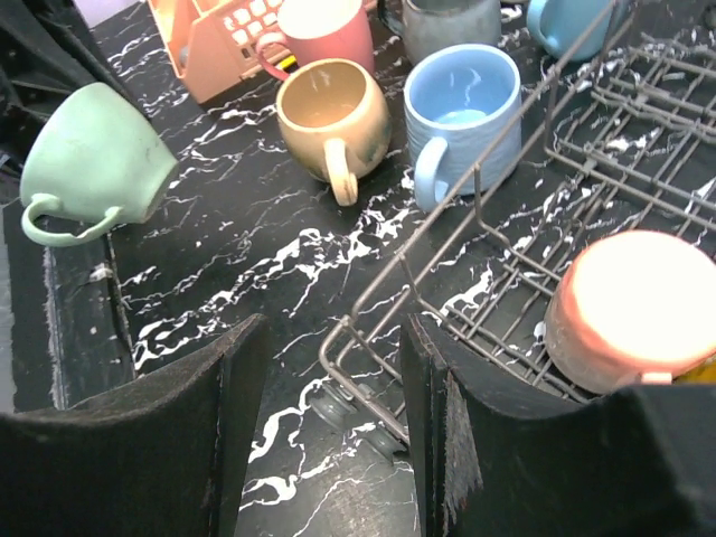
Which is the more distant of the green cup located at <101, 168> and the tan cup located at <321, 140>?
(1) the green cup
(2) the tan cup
2
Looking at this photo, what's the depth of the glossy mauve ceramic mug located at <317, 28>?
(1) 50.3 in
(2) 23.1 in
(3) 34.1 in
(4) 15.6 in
4
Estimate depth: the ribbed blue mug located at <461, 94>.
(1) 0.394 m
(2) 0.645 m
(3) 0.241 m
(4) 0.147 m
1
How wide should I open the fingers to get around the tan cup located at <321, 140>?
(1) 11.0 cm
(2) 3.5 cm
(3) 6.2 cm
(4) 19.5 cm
1
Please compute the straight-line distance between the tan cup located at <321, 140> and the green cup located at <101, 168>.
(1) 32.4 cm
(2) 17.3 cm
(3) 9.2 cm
2
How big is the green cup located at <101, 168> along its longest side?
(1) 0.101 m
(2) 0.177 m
1
